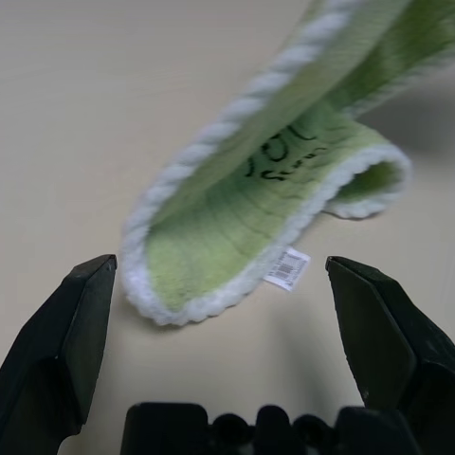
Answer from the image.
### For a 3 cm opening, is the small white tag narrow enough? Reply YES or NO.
YES.

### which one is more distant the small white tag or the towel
The towel.

